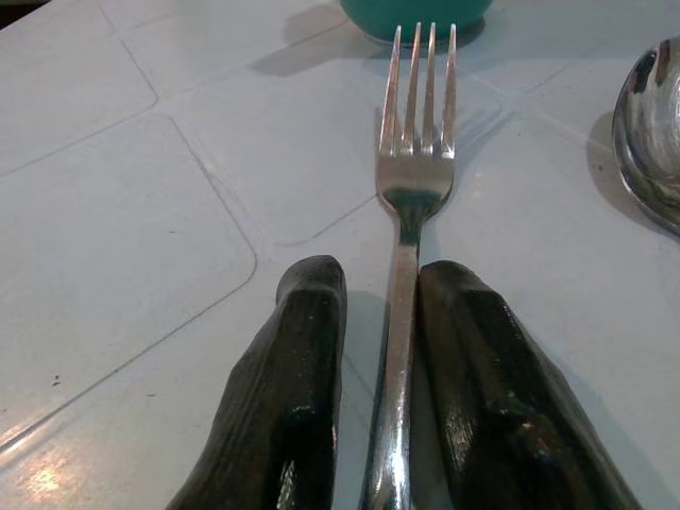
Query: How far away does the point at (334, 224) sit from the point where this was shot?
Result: 12.7 cm
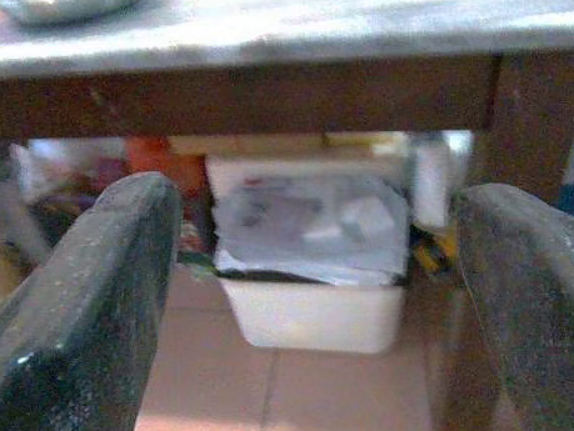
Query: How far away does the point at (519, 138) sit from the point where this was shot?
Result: 40.0 cm
